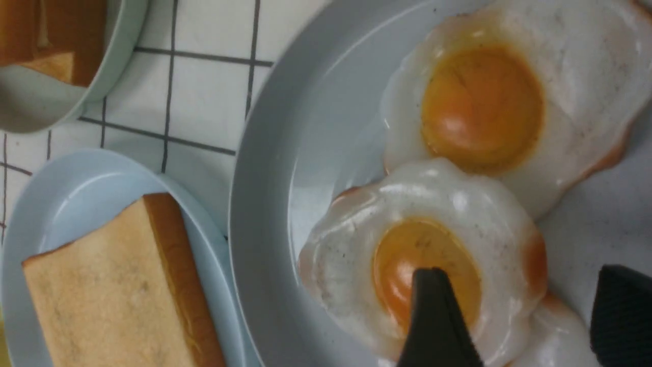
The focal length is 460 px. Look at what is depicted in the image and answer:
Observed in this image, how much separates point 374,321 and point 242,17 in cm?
14.1

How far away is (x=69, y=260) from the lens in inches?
9.82

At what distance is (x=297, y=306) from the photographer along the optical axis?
0.645 ft

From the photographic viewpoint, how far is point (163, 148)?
0.235 m

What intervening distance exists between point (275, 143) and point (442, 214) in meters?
0.075

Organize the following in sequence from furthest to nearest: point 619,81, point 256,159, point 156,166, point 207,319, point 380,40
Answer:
point 156,166, point 207,319, point 256,159, point 380,40, point 619,81

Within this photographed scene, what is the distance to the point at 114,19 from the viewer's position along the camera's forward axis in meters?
0.233

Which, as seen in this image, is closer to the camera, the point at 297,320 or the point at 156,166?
the point at 297,320

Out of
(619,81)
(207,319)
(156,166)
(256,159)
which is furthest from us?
(156,166)

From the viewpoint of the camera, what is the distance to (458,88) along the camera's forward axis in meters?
0.154

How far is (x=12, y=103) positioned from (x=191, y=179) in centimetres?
14.4

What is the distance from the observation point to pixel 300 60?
17.3 centimetres

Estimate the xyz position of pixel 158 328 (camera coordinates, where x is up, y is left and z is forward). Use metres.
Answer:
(-0.065, 0.084, 0.219)

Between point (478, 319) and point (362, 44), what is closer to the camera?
point (478, 319)

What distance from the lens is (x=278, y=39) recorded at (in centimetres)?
19.7

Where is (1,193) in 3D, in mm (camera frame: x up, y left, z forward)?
(-1, 224, 310)

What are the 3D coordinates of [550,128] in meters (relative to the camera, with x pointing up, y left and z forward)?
(0.020, -0.066, 0.143)

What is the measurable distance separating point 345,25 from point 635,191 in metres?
0.108

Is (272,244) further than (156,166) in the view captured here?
No

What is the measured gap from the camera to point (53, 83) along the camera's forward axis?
0.269 meters

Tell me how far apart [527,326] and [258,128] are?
11.9 centimetres

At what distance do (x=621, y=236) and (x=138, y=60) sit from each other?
22.6 centimetres

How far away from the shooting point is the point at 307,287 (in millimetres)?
190
